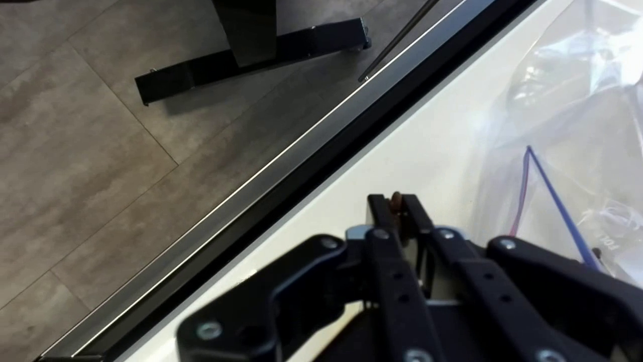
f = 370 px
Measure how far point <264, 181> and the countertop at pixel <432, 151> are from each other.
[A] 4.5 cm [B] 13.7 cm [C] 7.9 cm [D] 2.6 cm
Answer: B
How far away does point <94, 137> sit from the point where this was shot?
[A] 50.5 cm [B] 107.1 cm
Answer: B
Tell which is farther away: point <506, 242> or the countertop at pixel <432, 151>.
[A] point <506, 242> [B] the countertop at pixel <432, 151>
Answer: B
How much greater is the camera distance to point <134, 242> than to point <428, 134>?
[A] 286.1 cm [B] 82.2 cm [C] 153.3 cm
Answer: B
